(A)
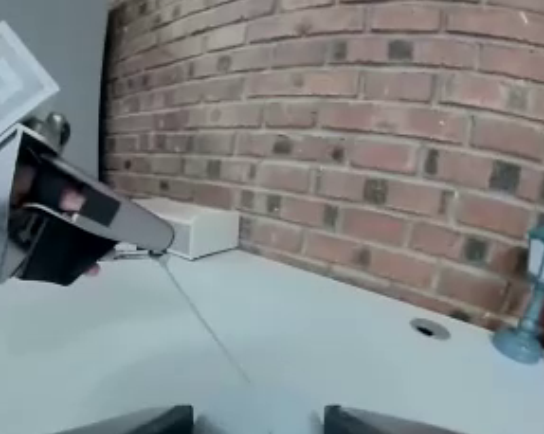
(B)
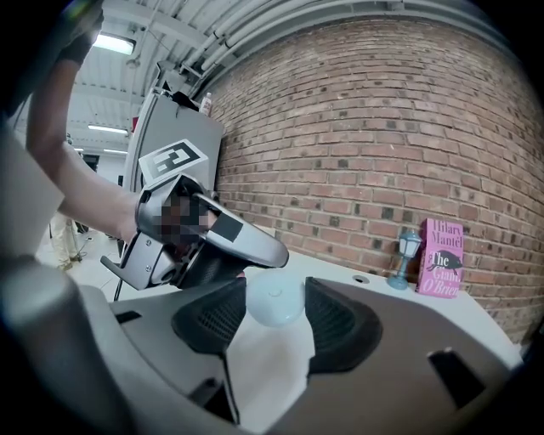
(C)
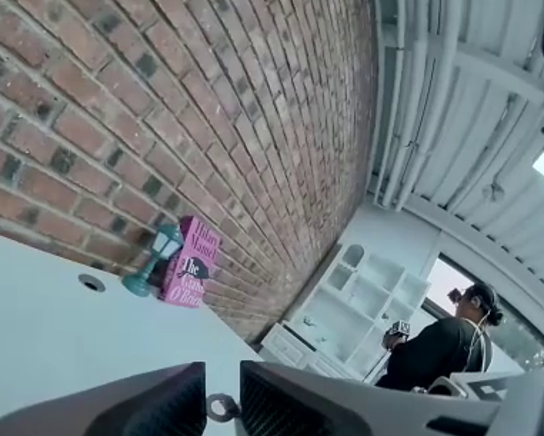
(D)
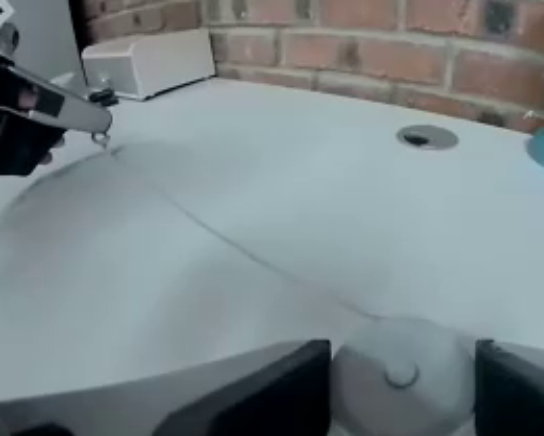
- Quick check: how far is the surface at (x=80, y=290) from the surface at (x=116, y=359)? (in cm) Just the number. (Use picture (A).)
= 17.6
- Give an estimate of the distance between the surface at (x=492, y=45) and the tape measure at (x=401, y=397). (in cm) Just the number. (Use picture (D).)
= 32.4
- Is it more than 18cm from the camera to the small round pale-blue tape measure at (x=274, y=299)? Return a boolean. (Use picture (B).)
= False
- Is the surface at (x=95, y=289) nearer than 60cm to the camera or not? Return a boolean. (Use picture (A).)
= True
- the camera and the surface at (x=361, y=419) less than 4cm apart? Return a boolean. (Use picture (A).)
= False
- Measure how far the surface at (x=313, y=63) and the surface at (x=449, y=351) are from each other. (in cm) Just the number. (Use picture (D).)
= 40.1
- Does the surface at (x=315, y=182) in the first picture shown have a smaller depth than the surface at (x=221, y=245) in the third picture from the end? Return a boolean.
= False
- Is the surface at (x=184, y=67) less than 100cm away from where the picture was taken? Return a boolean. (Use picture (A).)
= True
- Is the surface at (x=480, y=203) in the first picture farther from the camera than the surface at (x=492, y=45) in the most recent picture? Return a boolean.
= True
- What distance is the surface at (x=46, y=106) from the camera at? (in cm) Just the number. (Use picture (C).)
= 21.4
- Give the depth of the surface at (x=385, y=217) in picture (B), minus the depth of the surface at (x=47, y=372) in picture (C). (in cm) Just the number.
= 27.8
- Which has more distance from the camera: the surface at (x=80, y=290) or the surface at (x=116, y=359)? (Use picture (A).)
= surface at (x=80, y=290)
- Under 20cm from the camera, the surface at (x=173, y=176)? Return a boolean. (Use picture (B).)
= True
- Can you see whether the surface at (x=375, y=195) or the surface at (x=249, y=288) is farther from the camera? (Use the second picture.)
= surface at (x=375, y=195)
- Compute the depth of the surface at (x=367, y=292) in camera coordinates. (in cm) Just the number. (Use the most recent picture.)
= 14.3
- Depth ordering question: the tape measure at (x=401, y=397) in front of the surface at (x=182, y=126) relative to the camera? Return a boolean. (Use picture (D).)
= True
